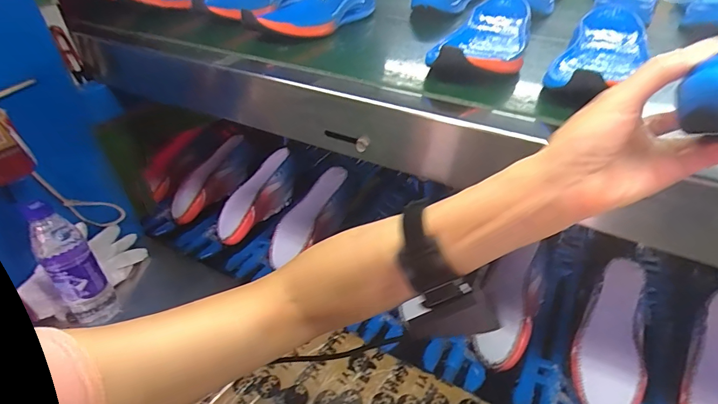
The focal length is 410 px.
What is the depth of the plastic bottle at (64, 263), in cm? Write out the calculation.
Edge pixels: (38, 200), (100, 324)
Physical size ≈ 20.9 cm
Apparent size = √((100 - 38)² + (324 - 200)²) = 139 px
Depth = focal length · physical size / apparent size = 410 · 20.9 / 139 = 61.6 cm
